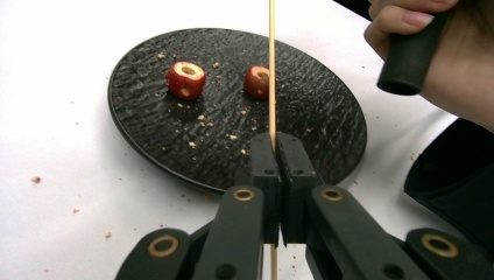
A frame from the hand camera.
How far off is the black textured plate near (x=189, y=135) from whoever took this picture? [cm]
about 17.5 cm
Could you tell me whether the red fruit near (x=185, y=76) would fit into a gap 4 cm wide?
yes
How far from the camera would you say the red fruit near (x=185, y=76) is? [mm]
about 191 mm
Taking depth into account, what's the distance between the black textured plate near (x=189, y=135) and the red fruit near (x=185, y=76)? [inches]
about 1.9 in
